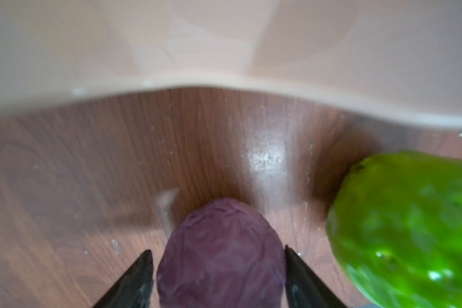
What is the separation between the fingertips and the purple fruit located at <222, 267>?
2.6 cm
